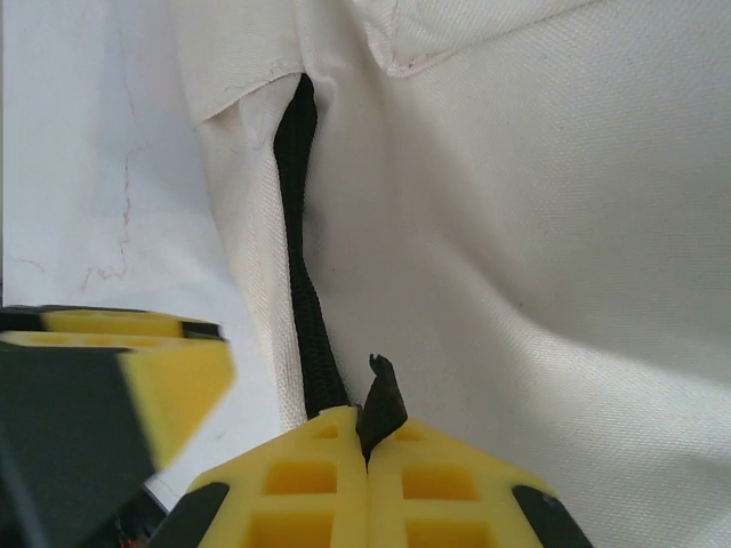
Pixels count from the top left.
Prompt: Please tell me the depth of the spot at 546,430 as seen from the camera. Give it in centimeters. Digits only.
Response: 16.5

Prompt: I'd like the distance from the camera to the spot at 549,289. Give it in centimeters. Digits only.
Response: 15.7

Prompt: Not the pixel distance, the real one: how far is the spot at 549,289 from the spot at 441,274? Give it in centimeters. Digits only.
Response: 4.1

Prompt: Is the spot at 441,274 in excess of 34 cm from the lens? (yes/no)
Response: No

